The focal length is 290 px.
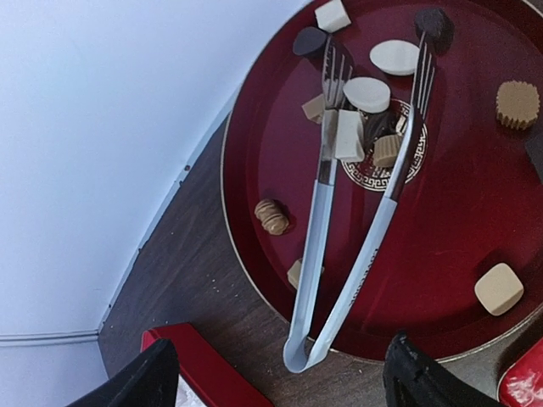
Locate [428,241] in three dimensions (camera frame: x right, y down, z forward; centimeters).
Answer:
(10.0, 2.6, 16.9)

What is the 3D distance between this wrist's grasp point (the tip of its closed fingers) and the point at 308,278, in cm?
9.2

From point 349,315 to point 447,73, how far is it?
7.55 inches

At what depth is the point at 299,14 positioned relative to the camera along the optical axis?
23.1 cm

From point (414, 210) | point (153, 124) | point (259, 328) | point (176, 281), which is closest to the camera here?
point (414, 210)

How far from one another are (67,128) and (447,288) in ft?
1.297

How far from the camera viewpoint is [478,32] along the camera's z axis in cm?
14.7

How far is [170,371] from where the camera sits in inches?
3.24

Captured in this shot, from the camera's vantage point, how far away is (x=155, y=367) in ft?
0.240

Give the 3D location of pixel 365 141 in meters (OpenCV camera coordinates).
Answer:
(0.063, -0.043, 0.194)

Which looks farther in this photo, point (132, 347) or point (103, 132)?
point (132, 347)

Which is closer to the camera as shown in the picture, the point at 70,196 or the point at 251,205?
the point at 251,205

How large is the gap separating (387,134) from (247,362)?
252 millimetres

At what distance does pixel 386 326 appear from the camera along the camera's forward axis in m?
0.179

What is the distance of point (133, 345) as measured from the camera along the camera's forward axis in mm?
466

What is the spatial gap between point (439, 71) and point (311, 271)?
16.8 centimetres

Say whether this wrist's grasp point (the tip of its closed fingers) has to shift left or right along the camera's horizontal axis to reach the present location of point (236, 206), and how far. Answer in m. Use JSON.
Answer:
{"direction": "left", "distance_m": 0.039}

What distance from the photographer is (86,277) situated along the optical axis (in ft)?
1.607

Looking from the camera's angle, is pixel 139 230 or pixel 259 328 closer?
pixel 259 328

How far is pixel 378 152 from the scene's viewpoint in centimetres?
18.1

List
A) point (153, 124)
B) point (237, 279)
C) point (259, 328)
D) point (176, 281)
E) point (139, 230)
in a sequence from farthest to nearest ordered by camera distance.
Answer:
point (139, 230) > point (176, 281) > point (153, 124) > point (237, 279) > point (259, 328)

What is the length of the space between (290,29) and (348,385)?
31.7 cm

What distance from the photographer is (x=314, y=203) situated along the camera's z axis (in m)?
0.188

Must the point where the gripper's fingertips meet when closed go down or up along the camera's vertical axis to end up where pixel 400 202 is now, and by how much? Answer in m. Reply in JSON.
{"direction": "up", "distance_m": 0.054}

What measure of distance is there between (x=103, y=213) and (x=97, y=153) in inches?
4.63

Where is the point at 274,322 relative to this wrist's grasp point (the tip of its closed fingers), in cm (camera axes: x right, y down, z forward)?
(-0.3, 5.7, 15.8)

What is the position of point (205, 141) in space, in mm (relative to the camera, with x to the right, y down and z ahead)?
(-92, -79, 366)
